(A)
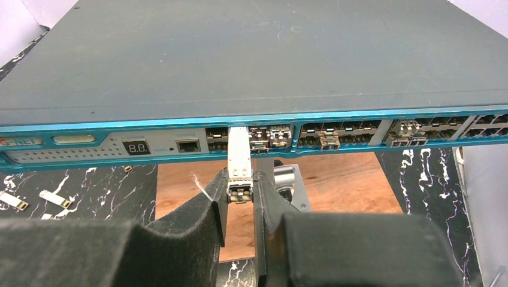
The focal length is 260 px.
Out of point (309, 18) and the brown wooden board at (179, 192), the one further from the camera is the brown wooden board at (179, 192).
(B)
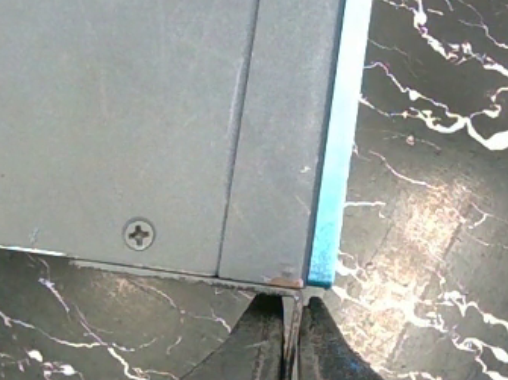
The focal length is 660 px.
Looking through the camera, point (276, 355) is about 10.9 centimeters away.
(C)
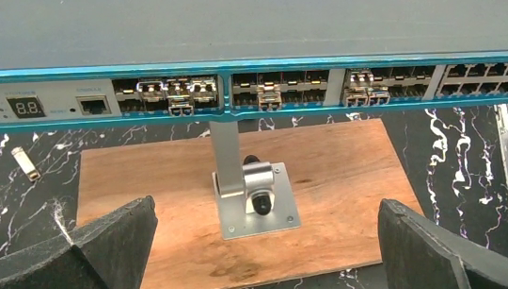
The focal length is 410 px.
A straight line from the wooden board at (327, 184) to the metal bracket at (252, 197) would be 12.4 centimeters long.
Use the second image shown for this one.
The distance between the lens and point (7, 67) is 12.0 centimeters.
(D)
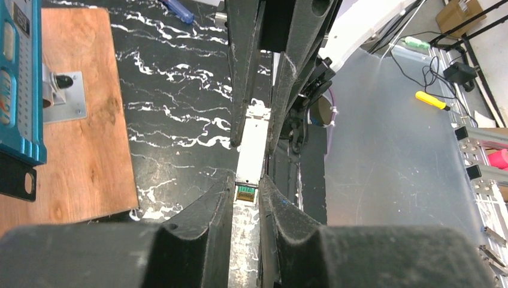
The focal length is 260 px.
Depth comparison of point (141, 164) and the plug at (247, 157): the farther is point (141, 164).
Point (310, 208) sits 48.4 centimeters from the camera.
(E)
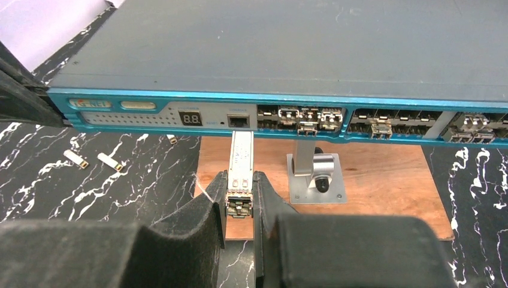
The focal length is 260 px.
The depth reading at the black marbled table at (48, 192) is 48.1 centimeters.
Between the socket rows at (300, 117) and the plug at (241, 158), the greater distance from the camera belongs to the socket rows.
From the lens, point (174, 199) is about 47.2 centimeters away.
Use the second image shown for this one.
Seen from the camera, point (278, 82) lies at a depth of 11.7 centimeters.
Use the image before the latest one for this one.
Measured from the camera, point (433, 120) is 67.2 centimeters away.
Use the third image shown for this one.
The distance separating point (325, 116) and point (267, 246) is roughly 24.3 centimeters.
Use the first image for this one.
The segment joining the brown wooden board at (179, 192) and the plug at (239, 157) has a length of 35.2 centimeters.
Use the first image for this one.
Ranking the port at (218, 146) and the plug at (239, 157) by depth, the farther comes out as the port.
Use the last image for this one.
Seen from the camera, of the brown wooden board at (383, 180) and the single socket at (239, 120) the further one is the brown wooden board.
